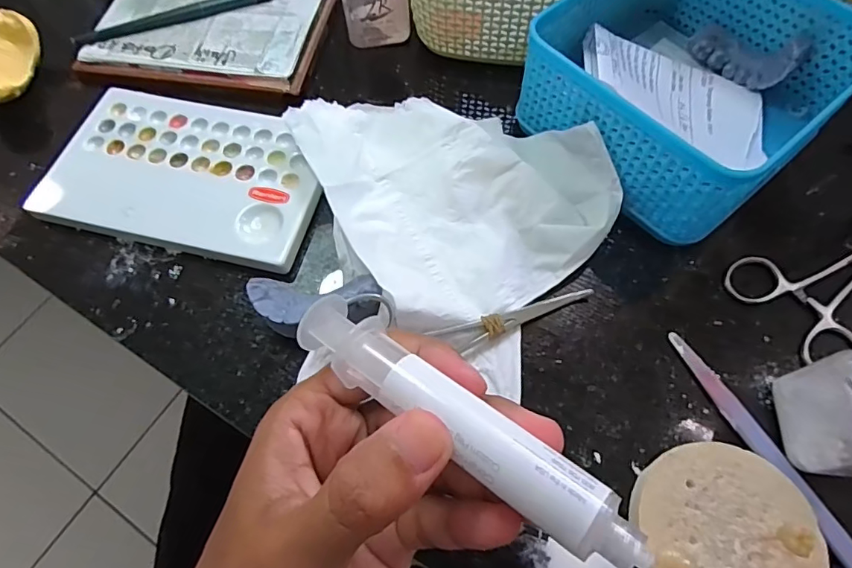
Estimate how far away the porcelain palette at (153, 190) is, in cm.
28.5
